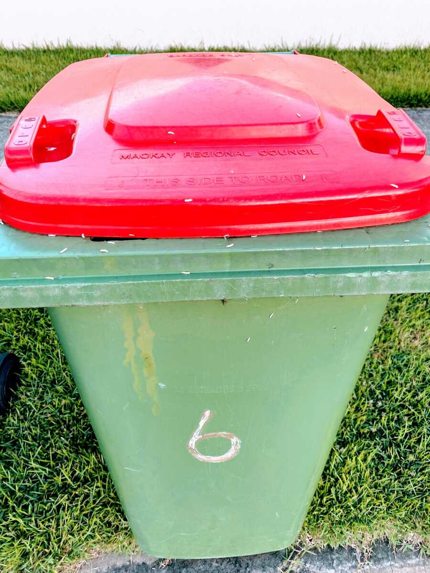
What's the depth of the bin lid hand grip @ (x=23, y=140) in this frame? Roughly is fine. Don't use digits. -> One hundred fifteen centimetres
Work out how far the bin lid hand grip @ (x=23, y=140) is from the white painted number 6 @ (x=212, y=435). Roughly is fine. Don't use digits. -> Fifty-nine centimetres
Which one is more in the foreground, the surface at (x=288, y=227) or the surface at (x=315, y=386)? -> The surface at (x=288, y=227)
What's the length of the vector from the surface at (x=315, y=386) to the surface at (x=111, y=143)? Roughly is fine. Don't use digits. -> Fifty-two centimetres
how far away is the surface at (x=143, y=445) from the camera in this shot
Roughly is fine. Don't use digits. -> One hundred thirty-five centimetres
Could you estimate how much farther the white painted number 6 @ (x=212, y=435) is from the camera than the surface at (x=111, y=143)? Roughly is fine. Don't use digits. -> Eighteen centimetres
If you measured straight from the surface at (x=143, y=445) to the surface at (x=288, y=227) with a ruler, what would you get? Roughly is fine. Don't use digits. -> Fifty centimetres
